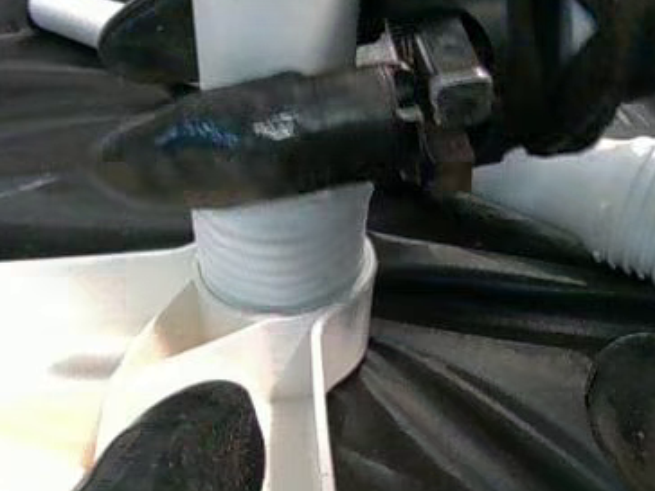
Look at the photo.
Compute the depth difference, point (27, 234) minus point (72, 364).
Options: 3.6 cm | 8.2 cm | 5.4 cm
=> 5.4 cm
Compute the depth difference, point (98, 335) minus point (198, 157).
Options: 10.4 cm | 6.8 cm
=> 6.8 cm
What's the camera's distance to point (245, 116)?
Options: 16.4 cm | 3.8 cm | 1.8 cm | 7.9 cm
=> 16.4 cm
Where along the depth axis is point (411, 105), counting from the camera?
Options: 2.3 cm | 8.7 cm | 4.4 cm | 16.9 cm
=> 16.9 cm
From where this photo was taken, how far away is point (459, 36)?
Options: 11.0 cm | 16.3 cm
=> 16.3 cm
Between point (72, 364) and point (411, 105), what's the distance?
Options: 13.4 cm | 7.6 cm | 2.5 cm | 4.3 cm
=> 13.4 cm
